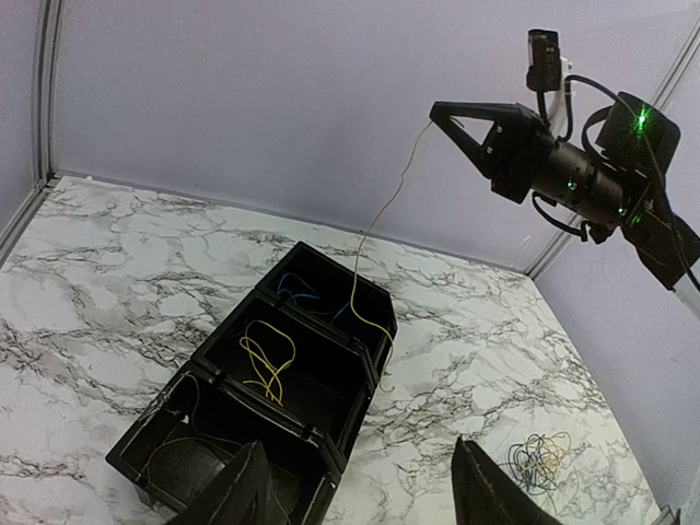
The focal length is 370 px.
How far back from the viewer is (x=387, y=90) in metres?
0.573

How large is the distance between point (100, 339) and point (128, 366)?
0.050 metres

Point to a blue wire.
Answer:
(303, 295)

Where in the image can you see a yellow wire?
(266, 361)

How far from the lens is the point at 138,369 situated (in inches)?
13.56

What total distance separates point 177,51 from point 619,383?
1098 millimetres

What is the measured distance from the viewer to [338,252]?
0.657 metres

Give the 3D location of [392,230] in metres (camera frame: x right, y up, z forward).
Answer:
(0.076, 0.085, 0.785)

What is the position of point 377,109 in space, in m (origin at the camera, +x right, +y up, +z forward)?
(0.037, 0.275, 0.596)

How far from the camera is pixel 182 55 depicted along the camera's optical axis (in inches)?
18.04

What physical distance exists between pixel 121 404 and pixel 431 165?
25.36 inches

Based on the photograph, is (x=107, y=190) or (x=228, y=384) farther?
(x=107, y=190)

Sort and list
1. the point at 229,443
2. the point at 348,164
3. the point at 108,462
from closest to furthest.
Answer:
the point at 108,462 < the point at 229,443 < the point at 348,164

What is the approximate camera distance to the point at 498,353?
0.628 metres

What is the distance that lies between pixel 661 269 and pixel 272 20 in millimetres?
582

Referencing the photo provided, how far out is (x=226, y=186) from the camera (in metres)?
0.633

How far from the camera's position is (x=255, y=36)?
46.9cm

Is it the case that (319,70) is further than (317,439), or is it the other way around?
(319,70)

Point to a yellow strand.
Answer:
[374, 221]

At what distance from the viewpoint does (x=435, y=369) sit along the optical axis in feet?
1.764
